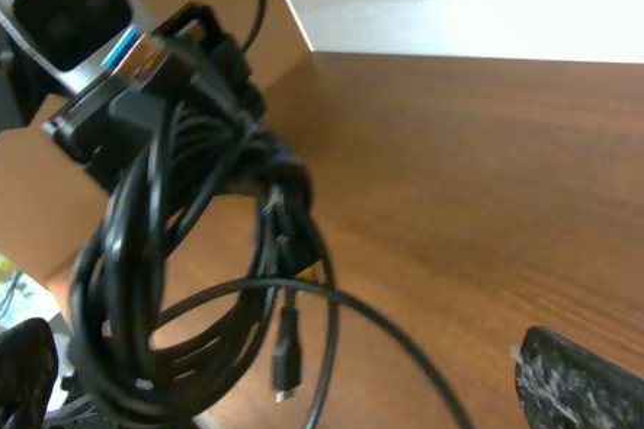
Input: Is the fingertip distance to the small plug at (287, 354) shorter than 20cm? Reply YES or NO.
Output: YES.
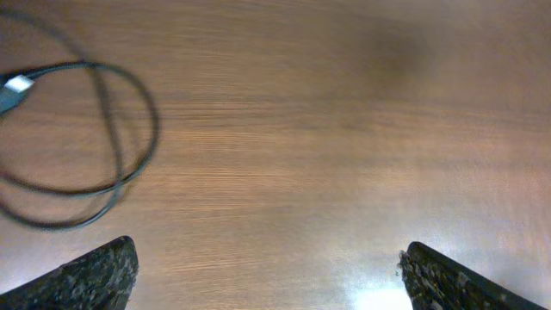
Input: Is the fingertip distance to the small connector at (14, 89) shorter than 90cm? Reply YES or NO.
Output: YES.
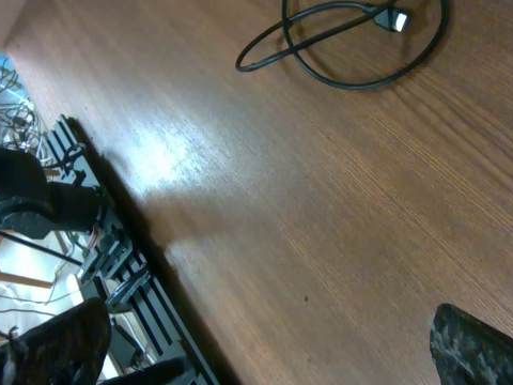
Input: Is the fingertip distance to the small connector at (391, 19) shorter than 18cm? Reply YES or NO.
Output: NO.
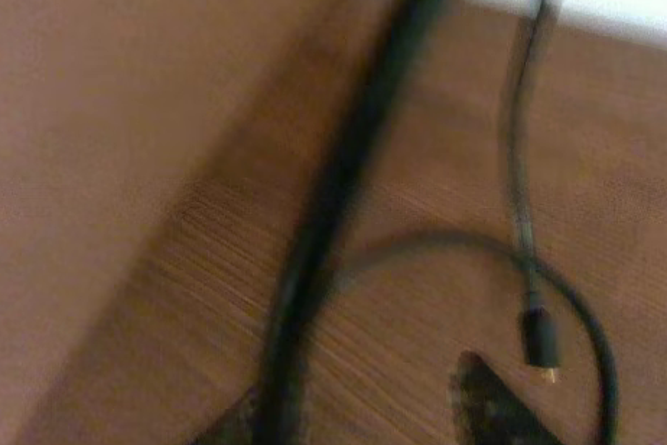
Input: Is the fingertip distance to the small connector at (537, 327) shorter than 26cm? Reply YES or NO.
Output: YES.
